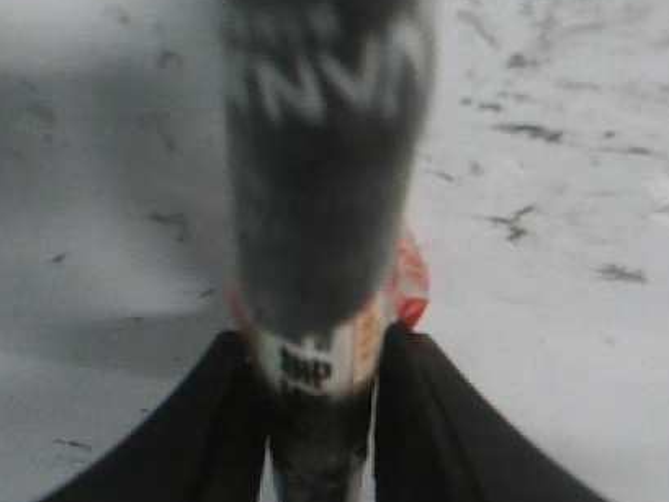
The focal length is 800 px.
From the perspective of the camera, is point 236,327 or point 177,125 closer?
point 177,125

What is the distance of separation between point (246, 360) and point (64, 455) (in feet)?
0.285

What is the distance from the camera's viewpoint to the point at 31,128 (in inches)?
4.38

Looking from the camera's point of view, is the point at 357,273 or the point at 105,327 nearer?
the point at 357,273

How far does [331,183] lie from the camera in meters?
0.088

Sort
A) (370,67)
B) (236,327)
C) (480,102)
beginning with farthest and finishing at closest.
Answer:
1. (236,327)
2. (480,102)
3. (370,67)

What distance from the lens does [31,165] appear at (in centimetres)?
11.6

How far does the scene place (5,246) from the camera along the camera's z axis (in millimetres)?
128

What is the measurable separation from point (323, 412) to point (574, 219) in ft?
0.152

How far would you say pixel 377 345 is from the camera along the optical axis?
0.105 metres

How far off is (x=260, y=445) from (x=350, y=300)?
3.0 centimetres

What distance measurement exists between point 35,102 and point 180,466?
58 millimetres

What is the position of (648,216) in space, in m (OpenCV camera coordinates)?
(0.045, -0.005, 0.115)

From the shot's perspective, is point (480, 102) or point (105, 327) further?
point (105, 327)

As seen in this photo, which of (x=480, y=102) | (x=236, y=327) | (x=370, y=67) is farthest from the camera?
(x=236, y=327)

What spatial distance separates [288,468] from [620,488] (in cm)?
8.6

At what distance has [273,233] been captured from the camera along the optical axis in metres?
0.092

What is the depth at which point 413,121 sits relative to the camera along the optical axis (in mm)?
97

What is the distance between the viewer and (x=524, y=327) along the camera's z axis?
13.4 cm

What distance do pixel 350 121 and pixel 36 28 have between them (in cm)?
4.5

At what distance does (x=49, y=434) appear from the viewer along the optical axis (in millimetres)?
167

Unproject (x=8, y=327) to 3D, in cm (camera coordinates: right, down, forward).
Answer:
(-5.7, 1.3, 14.3)

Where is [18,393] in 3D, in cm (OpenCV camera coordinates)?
(-6.1, 2.7, 15.7)
